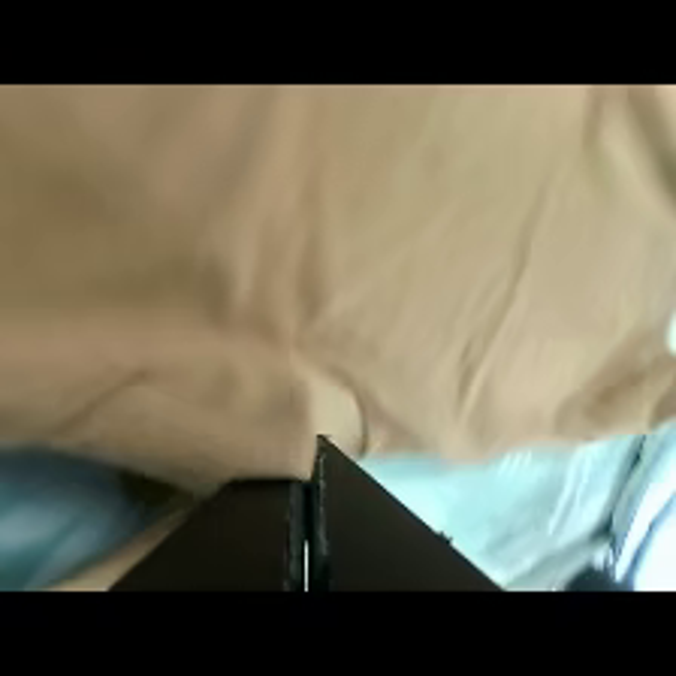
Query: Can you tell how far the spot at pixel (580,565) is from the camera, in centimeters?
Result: 68 cm from the camera.
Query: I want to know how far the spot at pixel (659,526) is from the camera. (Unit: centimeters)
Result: Depth: 74 cm.
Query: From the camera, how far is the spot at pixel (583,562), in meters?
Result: Roughly 0.68 m.
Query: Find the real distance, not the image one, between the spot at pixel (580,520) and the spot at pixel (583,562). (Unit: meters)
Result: Straight line: 0.07 m.
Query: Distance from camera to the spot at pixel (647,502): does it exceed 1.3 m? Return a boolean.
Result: false
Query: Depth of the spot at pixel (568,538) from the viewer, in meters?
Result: Maybe 0.63 m.
